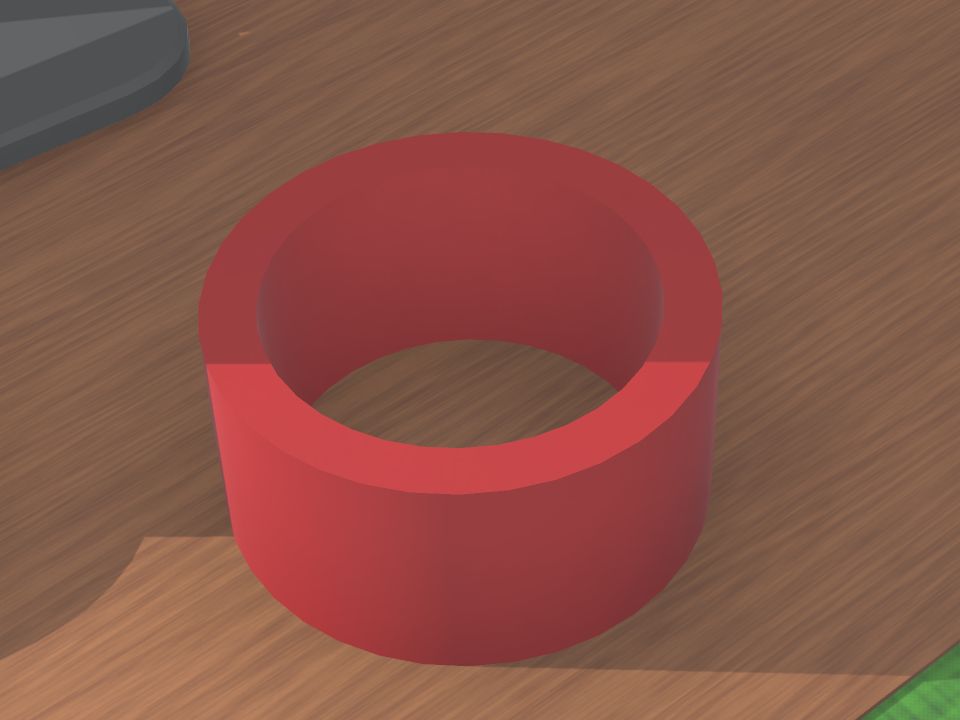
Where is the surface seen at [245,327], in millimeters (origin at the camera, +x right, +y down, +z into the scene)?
(-43, -6, 416)

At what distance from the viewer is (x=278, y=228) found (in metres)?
0.436

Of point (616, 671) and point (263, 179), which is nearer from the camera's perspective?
point (616, 671)

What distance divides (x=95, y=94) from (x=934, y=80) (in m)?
0.199

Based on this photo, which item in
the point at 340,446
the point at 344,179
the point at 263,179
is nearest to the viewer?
the point at 340,446

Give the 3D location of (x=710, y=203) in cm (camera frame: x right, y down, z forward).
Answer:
(5.2, -3.5, 51.0)

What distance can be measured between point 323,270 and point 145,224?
0.249 ft

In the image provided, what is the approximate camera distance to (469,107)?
21.14 inches

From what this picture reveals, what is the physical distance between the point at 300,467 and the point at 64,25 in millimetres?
196

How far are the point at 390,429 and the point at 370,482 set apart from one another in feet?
0.246

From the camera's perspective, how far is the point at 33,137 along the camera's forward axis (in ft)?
1.714

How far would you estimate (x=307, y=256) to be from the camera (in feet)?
1.455

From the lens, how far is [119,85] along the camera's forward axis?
0.531 metres

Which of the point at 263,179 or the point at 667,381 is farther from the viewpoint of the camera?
the point at 263,179

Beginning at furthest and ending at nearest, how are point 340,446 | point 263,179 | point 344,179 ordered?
point 263,179, point 344,179, point 340,446

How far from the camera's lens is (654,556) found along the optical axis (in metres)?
0.421

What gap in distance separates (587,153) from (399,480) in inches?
3.68

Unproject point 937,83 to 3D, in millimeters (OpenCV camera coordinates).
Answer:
(109, -66, 538)

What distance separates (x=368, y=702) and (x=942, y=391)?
13.9 cm

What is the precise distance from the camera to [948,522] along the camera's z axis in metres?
0.441

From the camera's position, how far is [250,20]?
0.564 m

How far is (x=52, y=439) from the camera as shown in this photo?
0.464m

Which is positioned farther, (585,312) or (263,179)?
(263,179)
